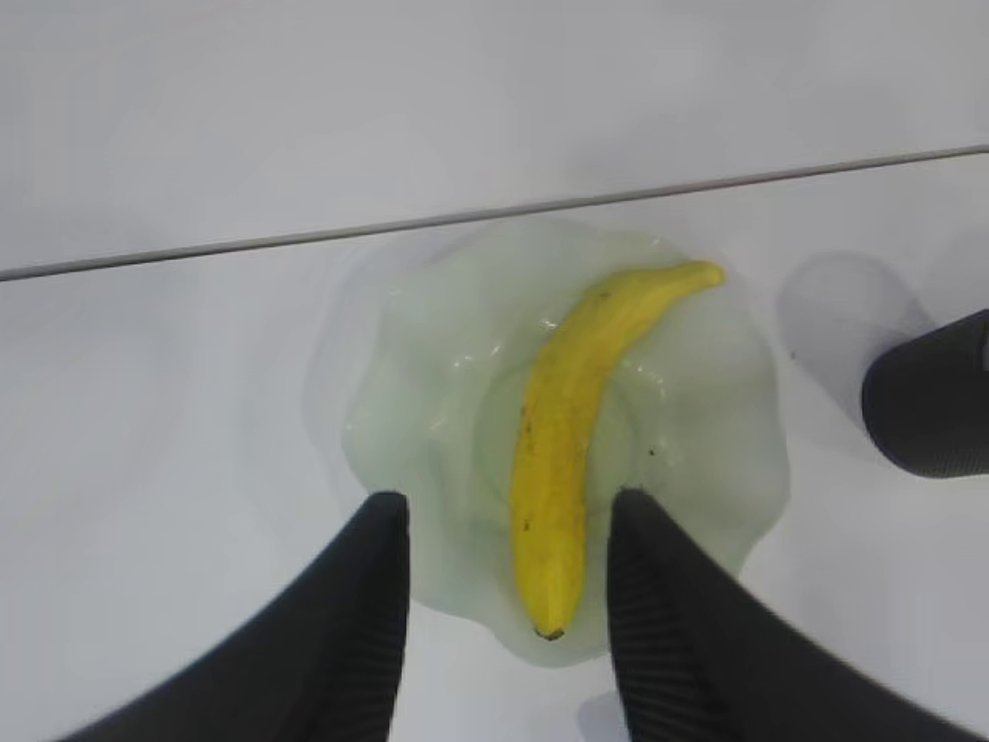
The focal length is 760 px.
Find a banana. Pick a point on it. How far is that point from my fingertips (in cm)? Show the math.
Where the fingertips would meet: pixel (510, 547), depth ≈ 12.0 cm
Banana: pixel (620, 308), depth ≈ 39.3 cm
Ahead = object depth - fingertip depth = 39.3 - 12.0 = 27.3 cm
Right of the fingertips ≈ 6.2 cm
Down from the fingertips ≈ -5.2 cm
Straight-line distance = √(ahead² + right² + down²) = √(27.3² + 6.2² + (-5.2)²) = 28.5 cm
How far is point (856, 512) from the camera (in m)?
0.427
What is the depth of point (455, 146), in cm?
46.7
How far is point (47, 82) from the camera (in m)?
0.461
